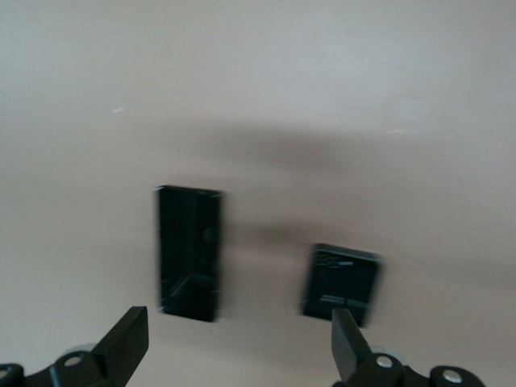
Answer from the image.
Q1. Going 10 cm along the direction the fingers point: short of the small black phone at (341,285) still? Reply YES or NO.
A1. YES.

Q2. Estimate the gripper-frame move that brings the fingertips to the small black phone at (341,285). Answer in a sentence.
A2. It's 9.4 cm right, 4.3 cm down and 15.6 cm forward in the gripper's frame.

